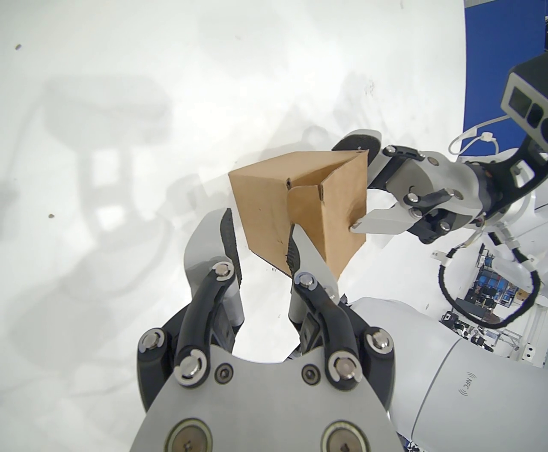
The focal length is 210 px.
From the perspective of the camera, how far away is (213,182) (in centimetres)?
17.3

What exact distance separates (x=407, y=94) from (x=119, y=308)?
0.461m

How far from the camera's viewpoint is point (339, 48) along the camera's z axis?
0.208 metres

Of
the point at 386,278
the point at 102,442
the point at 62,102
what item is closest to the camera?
the point at 62,102

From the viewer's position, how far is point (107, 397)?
0.552 ft

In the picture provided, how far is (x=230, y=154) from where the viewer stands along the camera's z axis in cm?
17.4

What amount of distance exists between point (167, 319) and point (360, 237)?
0.610 feet

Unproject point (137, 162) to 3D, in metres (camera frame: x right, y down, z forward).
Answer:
(-0.089, -0.047, 0.138)

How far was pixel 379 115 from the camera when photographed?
0.279m

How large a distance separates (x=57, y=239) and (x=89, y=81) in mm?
99

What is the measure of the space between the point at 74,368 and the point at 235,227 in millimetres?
172

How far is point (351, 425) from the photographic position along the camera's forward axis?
0.163ft

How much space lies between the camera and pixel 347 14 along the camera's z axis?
20.1cm

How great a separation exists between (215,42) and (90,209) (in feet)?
0.487

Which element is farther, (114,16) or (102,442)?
(102,442)

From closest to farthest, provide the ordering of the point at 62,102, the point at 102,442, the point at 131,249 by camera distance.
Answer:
the point at 62,102, the point at 131,249, the point at 102,442

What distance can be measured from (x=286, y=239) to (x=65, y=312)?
0.166 meters

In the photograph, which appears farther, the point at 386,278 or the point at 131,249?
the point at 386,278

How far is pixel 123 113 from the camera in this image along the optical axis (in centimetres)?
12.6

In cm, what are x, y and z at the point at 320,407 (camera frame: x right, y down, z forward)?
(1.4, 4.7, 5.2)

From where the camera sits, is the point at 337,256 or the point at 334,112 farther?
the point at 334,112

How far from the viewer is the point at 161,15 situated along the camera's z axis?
0.121 meters

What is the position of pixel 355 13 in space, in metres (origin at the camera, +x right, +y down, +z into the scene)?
(0.097, -0.240, 0.206)
